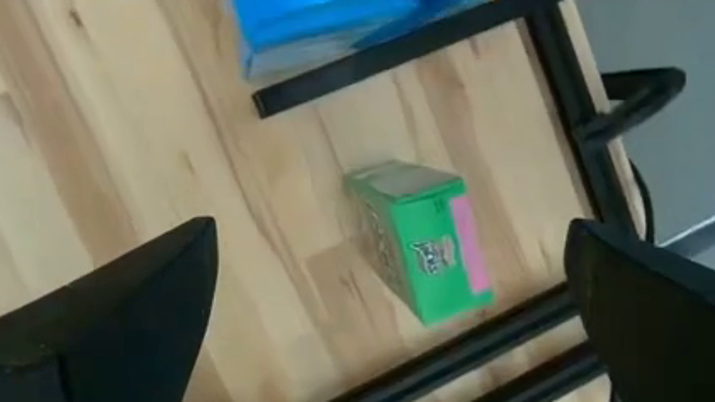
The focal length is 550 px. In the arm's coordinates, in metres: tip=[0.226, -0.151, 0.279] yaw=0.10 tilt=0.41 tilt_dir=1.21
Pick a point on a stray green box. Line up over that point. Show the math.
Stray green box: pixel (427, 243)
Where the gripper would land: (280, 178)
Error right in the image ≈ 0.067 m
Error up in the image ≈ -0.030 m
Image right, in the arm's axes = (cos(yaw), sin(yaw)) = (cos(0.10), sin(0.10)) = (0.995, 0.100)
Image up, in the arm's axes = (-sin(yaw), cos(yaw)) = (-0.100, 0.995)
Move = error right × image right + error up × image up = 0.067 × (0.995, 0.100) + (-0.030) × (-0.100, 0.995) = (0.070, -0.023) m
Goal = tip + move = (0.226, -0.151) + (0.070, -0.023) = (0.296, -0.174) m
Distance to move = √(0.070² + (-0.023)²) = 0.074 m
Lined up to begin with (within 0.02 m)? 0.074 ≥ 0.02, so no
